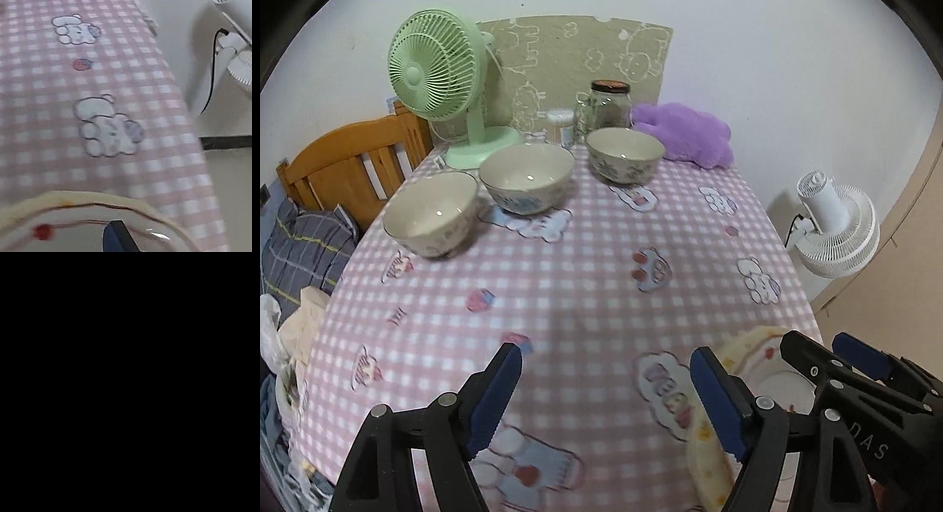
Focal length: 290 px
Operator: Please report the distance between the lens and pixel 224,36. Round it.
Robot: About 56 cm.
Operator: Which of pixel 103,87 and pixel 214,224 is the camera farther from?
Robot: It would be pixel 103,87.
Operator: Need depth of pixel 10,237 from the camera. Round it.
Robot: Maybe 16 cm.
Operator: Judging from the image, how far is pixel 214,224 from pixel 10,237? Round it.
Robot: Close to 18 cm.
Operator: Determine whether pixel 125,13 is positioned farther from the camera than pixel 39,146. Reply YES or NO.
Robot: YES
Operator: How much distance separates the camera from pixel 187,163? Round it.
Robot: Maybe 28 cm.
